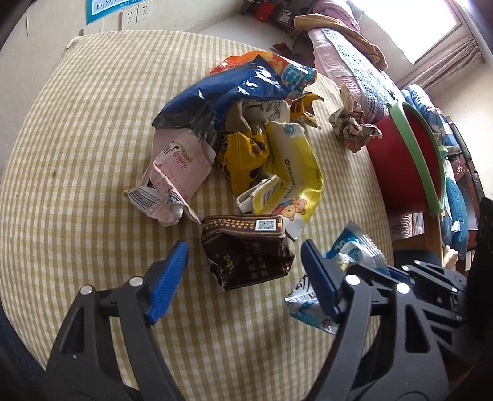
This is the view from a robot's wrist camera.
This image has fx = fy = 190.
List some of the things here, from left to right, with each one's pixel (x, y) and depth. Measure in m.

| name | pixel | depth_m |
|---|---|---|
| crumpled pink carton | [180, 163] | 0.122 |
| yellow snack wrapper | [242, 159] | 0.140 |
| crumpled brown box | [242, 251] | 0.113 |
| dark blue plastic bag | [255, 79] | 0.133 |
| yellow snack wrapper | [292, 191] | 0.152 |
| orange snack bag | [295, 76] | 0.183 |
| yellow snack wrapper | [301, 110] | 0.207 |
| bed | [336, 58] | 0.484 |
| blue white snack wrapper | [352, 245] | 0.134 |

